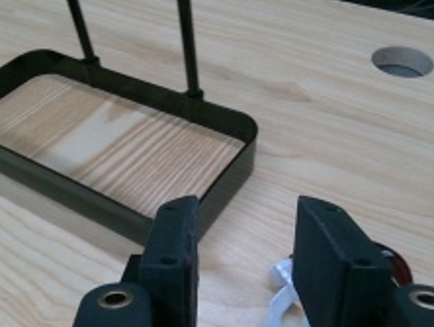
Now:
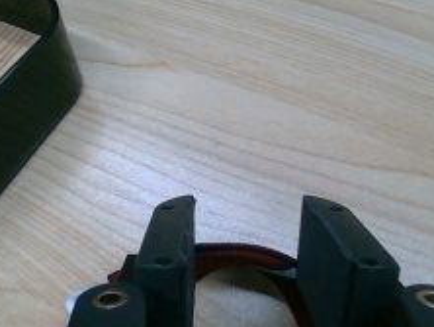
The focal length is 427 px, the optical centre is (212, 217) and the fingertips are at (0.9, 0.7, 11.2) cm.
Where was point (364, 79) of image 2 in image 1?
[418, 170]
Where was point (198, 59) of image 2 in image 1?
[319, 155]
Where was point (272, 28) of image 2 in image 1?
[360, 140]
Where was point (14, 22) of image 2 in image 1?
[218, 130]
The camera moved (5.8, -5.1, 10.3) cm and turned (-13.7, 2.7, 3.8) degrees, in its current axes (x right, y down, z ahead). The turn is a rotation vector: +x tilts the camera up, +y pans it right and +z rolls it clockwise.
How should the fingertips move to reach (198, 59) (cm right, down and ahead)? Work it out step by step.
In image 1: (319, 155)
Lens distortion: small
With the camera's turn undone = (319, 155) rotated by (13.7, -2.7, -3.8) degrees = (296, 39)
Disparity in x = 296 − 198 = 98 px
Pixels from centre = 296 − 212 = 84 px
Depth = (focal length × move right − pixels from centre × move ahead) / disparity = (427 × 5.8 − 84 × 10.3) / 98 = (2476.6 − 865.2) / 98 = 1611.4 / 98 = 16.4 cm
Right of the camera = (x − centre x) × depth / focal length = (198 − 212) × 16.4 / 427 = -0.5 cm
Down from the camera = (y − centre y) × depth / focal length = (59 − 217) × 16.4 / 427 = -6.1 cm
Offset = (right, down, depth) − fingertips = (-0.5, -6.1, 16.4) − (0.9, 0.7, 11.2) = (-1.4, -6.8, 5.2) cm
Is that point where the fingertips would close? no
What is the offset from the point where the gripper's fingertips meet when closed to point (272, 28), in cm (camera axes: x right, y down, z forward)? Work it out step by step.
In image 1: (360, 140)
Lens distortion: small
With the camera's turn undone = (360, 140) rotated by (13.7, -2.7, -3.8) degrees = (339, 20)
Disparity in x = 339 − 272 = 67 px
Pixels from centre = 339 − 212 = 127 px
Depth = (focal length × move right − pixels from centre × move ahead) / disparity = (427 × 5.8 − 127 × 10.3) / 67 = (2476.6 − 1308.1) / 67 = 1168.5 / 67 = 17.4 cm
Right of the camera = (x − centre x) × depth / focal length = (272 − 212) × 17.4 / 427 = 2.4 cm
Down from the camera = (y − centre y) × depth / focal length = (28 − 217) × 17.4 / 427 = -7.7 cm
Offset = (right, down, depth) − fingertips = (2.4, -7.7, 17.4) − (0.9, 0.7, 11.2) = (1.5, -8.4, 6.2) cm
Is that point where the fingertips would close? no
